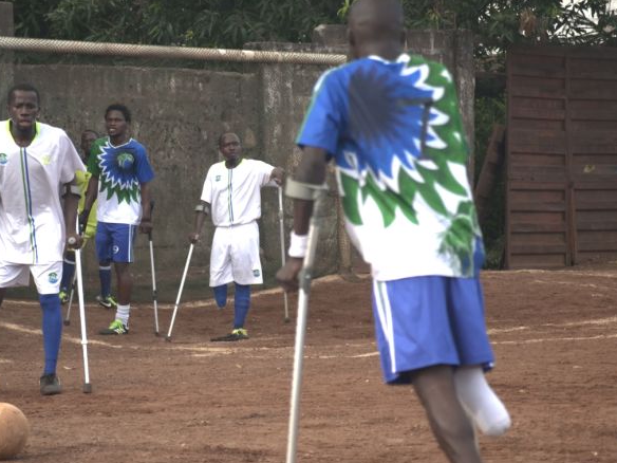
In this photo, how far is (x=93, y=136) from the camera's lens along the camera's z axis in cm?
1599

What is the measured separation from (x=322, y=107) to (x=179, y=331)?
1008 cm

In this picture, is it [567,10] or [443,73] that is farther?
[567,10]

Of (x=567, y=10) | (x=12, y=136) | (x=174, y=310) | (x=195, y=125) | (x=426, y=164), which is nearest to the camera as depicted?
(x=426, y=164)

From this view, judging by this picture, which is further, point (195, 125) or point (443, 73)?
point (195, 125)

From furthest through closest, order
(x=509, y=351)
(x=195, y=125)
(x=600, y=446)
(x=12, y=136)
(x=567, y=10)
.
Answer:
(x=567, y=10), (x=195, y=125), (x=509, y=351), (x=12, y=136), (x=600, y=446)

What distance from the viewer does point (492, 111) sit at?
22.3 m

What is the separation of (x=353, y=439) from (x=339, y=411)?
38.5 inches

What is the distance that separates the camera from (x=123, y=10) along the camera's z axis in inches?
836

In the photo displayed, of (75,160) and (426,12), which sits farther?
(426,12)

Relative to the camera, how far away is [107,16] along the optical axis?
21.4 meters

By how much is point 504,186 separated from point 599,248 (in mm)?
1729

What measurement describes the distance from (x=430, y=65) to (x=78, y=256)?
5355mm

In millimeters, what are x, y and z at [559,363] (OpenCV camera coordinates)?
(1737, 913, 10987)

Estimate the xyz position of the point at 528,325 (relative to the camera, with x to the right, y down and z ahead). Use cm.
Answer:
(208, 88, 1493)

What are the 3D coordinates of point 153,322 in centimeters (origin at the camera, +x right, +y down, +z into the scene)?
(-156, 92, 1566)

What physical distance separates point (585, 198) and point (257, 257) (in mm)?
8089

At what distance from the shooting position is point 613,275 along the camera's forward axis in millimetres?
18653

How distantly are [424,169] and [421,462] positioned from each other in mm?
2185

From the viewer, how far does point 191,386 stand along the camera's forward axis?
10.3 m

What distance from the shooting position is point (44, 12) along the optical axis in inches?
860

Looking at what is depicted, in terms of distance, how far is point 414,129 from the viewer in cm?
534

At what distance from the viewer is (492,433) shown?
544 centimetres
